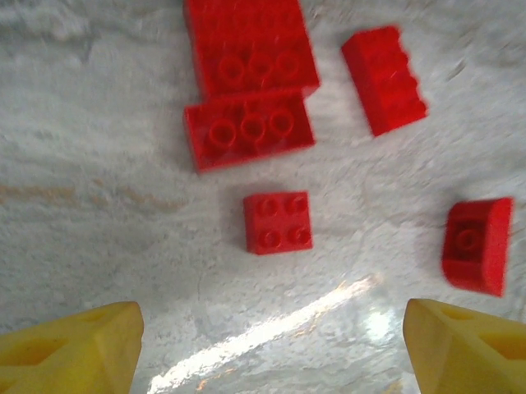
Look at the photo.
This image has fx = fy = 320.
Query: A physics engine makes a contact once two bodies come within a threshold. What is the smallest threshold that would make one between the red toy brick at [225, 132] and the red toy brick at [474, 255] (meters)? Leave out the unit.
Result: 0.12
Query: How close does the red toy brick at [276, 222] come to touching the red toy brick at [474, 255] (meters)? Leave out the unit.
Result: 0.10
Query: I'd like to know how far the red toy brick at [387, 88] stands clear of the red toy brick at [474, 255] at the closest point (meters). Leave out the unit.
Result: 0.06
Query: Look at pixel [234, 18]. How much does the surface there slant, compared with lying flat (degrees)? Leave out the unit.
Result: 2
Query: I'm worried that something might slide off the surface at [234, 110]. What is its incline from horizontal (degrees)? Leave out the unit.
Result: 13
